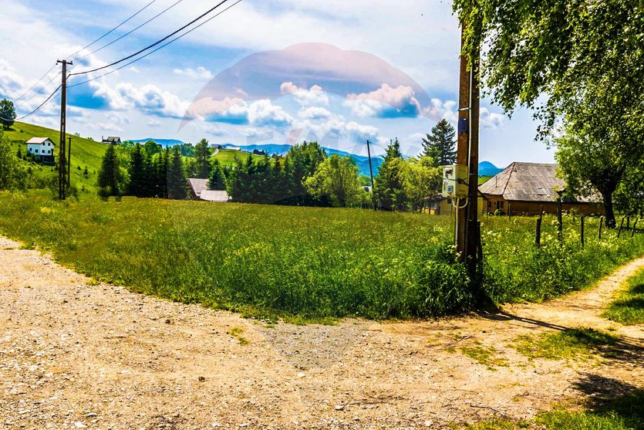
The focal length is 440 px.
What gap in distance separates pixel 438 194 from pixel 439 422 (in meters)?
6.58

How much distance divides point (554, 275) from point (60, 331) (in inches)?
468

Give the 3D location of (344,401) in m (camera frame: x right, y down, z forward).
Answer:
(0.27, 2.27, 5.34)

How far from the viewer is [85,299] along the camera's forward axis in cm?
945

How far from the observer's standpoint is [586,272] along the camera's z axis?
13644mm

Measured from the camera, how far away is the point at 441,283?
9.75 meters

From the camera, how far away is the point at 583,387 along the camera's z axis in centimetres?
581

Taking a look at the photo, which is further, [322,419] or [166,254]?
[166,254]

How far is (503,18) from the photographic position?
22.8ft

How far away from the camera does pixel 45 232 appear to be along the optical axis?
19.1 meters

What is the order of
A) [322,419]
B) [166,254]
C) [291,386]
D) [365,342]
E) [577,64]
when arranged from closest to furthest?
[322,419], [291,386], [365,342], [577,64], [166,254]

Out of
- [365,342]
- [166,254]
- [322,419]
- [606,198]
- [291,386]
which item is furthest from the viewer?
[606,198]

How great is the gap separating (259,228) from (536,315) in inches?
501

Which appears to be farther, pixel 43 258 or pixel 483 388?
pixel 43 258

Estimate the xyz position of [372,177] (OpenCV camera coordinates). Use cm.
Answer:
(81, -60, 704)

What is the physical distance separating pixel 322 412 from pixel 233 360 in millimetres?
2063

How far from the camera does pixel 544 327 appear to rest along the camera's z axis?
8.69 m

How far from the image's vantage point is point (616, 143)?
14.3m

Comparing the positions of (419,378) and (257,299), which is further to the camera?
(257,299)

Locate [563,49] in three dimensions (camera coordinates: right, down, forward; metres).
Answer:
(3.79, -2.59, 7.06)

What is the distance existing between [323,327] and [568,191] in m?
33.6

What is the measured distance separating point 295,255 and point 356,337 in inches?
181

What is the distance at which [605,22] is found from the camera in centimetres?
744
